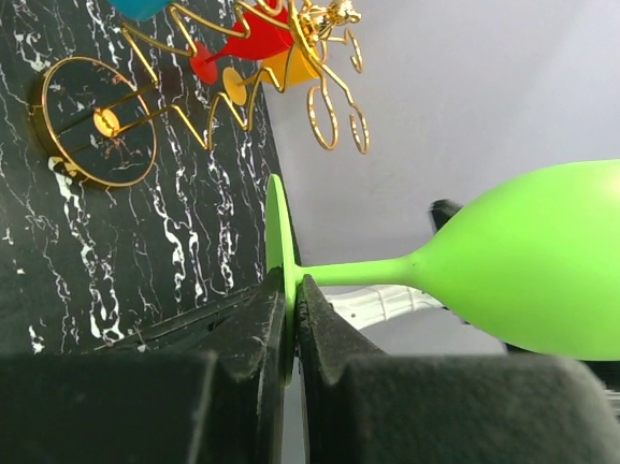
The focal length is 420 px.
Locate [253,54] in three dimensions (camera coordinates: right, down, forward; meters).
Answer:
(-0.092, -0.287, 0.672)

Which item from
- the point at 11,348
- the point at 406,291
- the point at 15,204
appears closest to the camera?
the point at 11,348

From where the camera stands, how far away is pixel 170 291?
0.56 metres

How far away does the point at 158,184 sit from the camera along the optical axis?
57.3 centimetres

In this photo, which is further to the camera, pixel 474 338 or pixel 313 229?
pixel 313 229

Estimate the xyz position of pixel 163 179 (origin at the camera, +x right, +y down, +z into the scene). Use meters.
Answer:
(-0.205, -0.073, 0.584)

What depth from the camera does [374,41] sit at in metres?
0.84

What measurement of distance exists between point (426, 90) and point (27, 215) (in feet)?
2.28

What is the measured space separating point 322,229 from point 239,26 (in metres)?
0.45

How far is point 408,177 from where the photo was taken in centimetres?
84.4

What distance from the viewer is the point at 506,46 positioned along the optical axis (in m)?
0.74

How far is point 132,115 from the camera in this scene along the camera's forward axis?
52.9 cm

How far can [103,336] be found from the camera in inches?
17.86

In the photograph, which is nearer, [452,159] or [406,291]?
[406,291]

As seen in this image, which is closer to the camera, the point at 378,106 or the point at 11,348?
the point at 11,348

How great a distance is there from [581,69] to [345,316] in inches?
22.33

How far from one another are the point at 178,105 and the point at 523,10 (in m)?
0.61

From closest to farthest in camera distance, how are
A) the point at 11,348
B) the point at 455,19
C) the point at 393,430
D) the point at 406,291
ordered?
the point at 393,430
the point at 11,348
the point at 406,291
the point at 455,19

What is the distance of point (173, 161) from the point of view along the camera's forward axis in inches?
24.00

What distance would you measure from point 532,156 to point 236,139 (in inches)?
20.94

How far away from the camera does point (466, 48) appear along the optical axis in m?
0.77

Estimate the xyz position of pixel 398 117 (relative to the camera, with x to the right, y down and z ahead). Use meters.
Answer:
(0.175, -0.227, 0.838)

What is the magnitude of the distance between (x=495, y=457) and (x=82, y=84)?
546 millimetres
